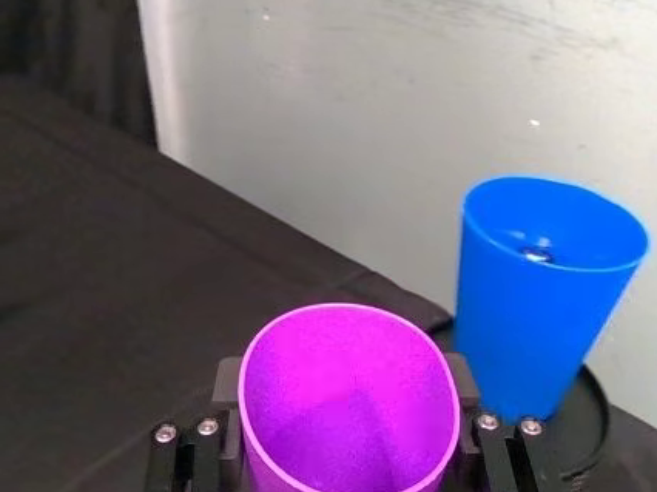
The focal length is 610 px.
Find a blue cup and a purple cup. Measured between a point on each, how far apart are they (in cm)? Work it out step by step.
Blue cup: at (543, 286), depth ≈ 19.1 cm
Purple cup: at (344, 412), depth ≈ 17.1 cm
Difference across the image ≈ 7.2 cm
Depth difference = 19.1 − 17.1 = 2.0 cm
Distance = √(difference across the image² + depth difference²) = √(7.2² + 2.0²) = 7.5 cm
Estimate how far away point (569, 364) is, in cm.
21.4
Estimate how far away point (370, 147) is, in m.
0.824
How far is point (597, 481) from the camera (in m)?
0.318
